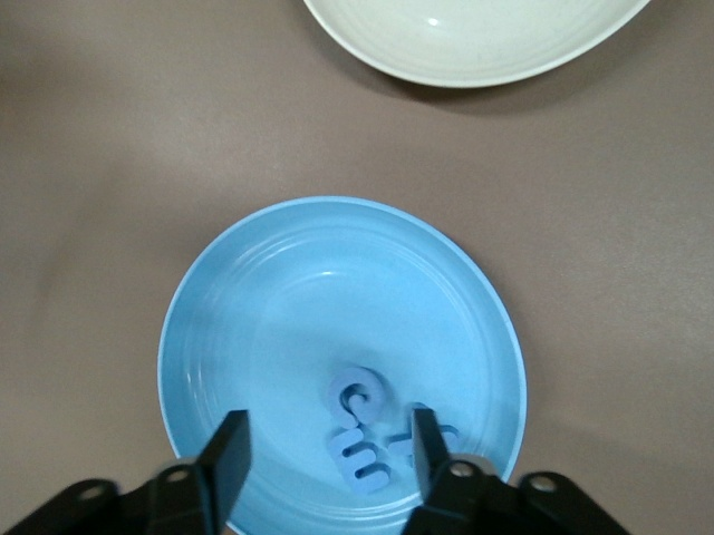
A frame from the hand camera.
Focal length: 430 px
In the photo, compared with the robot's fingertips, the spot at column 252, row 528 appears lower.
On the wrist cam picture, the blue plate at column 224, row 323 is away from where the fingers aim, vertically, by 1.9 cm up.
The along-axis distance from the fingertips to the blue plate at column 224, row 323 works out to 8.6 cm.
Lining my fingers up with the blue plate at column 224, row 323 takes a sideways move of 6.5 cm left.
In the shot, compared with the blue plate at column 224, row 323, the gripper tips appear lower.
